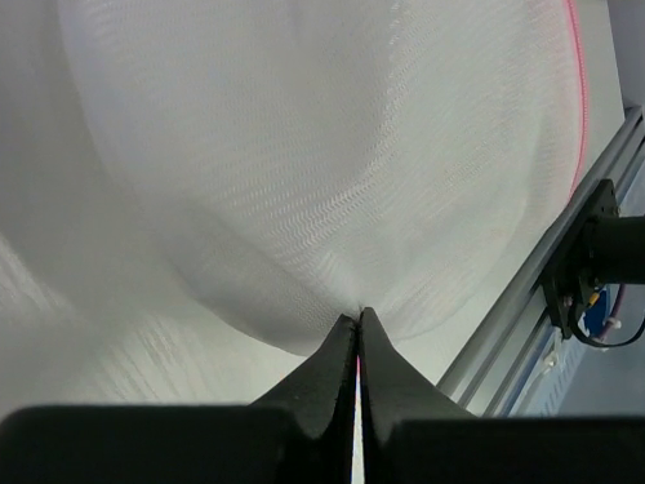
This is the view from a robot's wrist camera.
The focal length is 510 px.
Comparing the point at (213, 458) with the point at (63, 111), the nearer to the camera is the point at (213, 458).
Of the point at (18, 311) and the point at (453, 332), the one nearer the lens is the point at (18, 311).
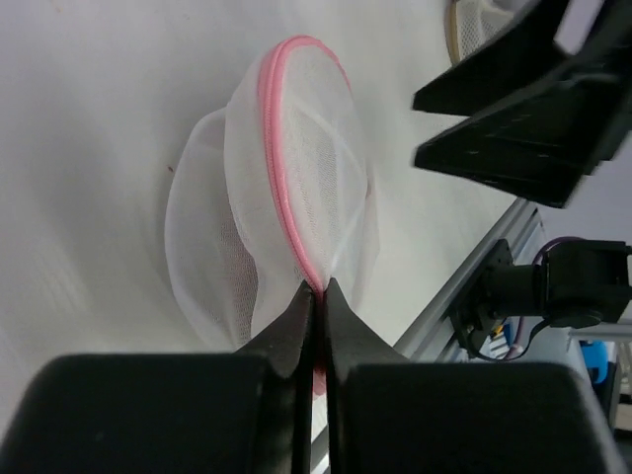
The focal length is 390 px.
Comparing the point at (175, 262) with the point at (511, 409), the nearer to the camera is the point at (511, 409).
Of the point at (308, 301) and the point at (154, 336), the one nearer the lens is the point at (308, 301).
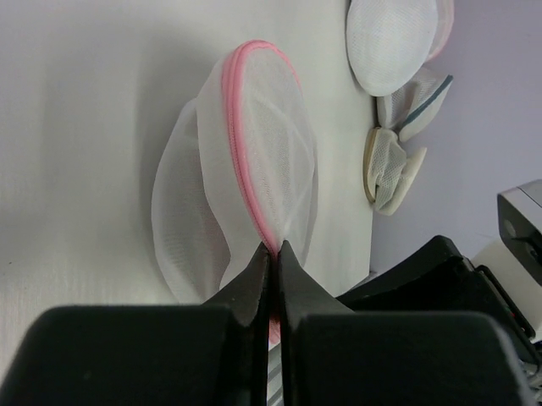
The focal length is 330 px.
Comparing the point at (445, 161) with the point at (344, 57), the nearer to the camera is the point at (344, 57).
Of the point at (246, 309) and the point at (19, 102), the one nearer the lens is the point at (246, 309).
